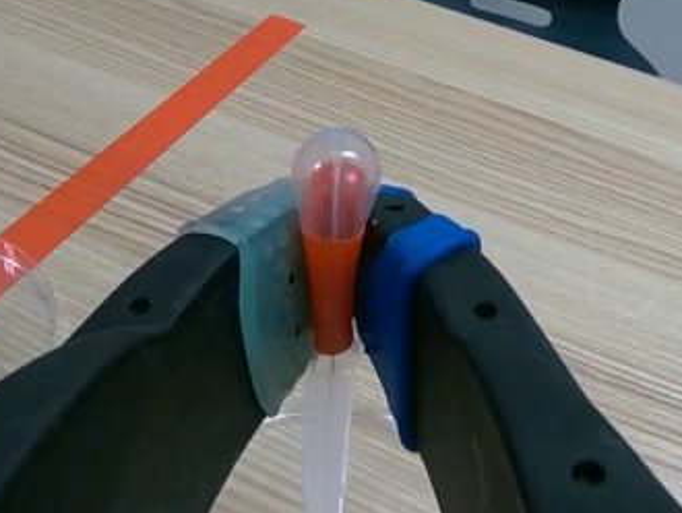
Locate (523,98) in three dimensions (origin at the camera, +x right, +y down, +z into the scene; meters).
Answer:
(0.087, -0.075, 0.375)

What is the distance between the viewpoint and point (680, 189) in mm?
337

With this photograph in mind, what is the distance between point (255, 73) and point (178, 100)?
4.0cm

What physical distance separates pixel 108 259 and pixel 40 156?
0.063 meters

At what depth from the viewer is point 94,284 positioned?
0.276 metres

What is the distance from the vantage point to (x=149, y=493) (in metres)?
0.085

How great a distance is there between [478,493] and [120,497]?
0.034m

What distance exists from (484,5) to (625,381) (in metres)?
0.846

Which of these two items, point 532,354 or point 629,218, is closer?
point 532,354

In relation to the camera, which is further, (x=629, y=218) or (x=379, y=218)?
(x=629, y=218)

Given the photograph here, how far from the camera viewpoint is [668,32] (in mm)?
1298

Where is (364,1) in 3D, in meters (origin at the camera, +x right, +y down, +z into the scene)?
(0.013, -0.137, 0.426)

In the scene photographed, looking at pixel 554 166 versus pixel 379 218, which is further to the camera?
pixel 554 166

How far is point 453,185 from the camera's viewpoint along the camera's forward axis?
32.7 cm

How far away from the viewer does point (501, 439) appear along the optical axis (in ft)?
0.223

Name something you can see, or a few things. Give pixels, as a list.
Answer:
- pipette (329, 460)

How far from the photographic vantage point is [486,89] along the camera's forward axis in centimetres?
37.8

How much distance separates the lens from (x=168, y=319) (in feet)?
0.277
